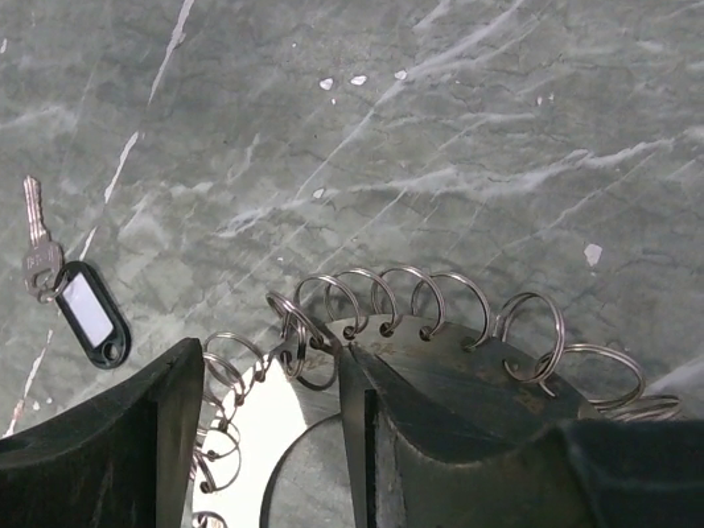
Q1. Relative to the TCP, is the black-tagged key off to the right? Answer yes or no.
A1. no

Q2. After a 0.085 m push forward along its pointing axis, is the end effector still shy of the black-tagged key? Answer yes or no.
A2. no

